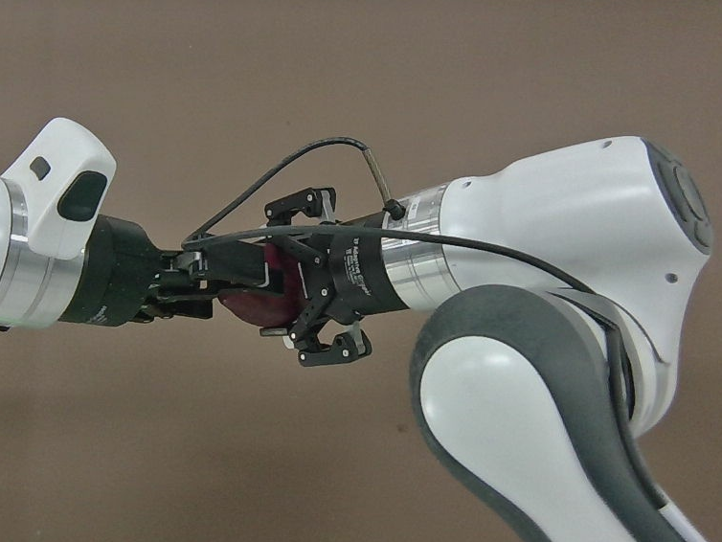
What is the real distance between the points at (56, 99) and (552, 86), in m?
0.691
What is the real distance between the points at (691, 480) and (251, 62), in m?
0.804
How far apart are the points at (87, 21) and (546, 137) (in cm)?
65.9
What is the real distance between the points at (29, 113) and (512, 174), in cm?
71.5
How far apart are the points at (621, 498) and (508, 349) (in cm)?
7.5
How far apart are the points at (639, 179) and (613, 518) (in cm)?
17.0
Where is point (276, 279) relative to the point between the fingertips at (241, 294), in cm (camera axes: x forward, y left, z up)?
-4.1, -3.0, 1.5
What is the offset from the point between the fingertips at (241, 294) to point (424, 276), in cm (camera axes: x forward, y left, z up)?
-12.8, -12.9, 2.1
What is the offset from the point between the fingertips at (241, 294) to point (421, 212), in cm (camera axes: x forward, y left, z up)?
-12.6, -12.7, 6.3
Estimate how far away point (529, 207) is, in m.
0.375
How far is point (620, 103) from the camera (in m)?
0.914
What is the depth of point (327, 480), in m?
0.847
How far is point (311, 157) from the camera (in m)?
0.899
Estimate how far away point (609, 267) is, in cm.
36.0
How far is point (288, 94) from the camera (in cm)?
91.2
